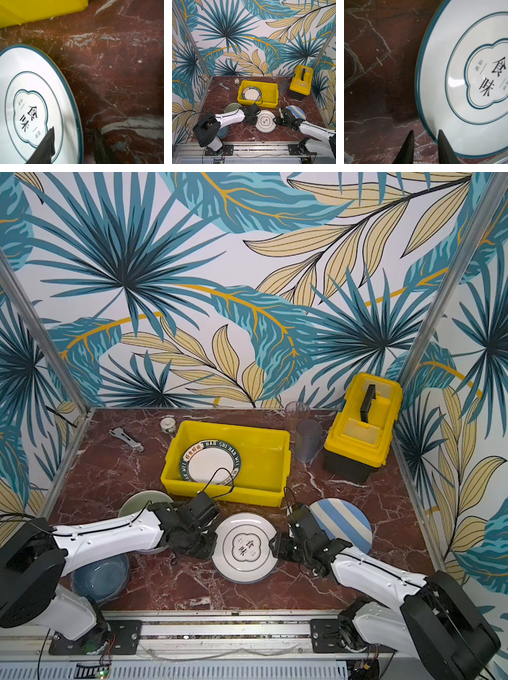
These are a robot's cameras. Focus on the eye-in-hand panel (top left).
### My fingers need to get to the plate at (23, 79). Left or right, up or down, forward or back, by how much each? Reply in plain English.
75 mm left, 24 mm up and 69 mm forward in the gripper frame.

